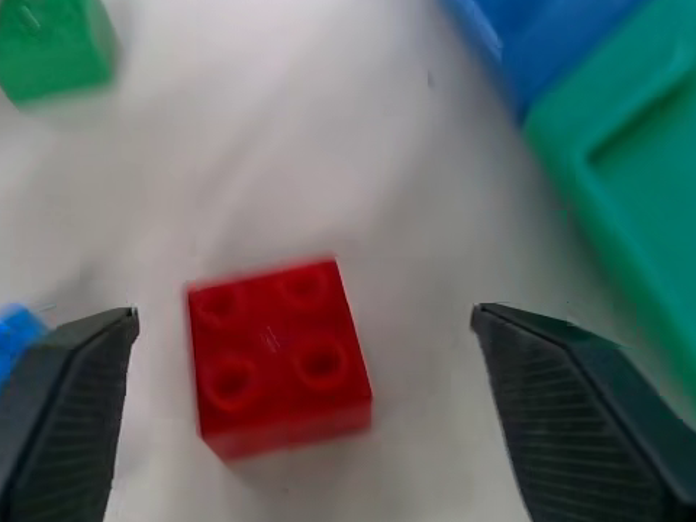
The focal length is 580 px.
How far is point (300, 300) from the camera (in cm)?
11.4
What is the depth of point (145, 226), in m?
0.16
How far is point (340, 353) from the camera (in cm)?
10.7
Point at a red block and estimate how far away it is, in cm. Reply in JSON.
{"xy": [277, 355], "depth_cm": 10.9}
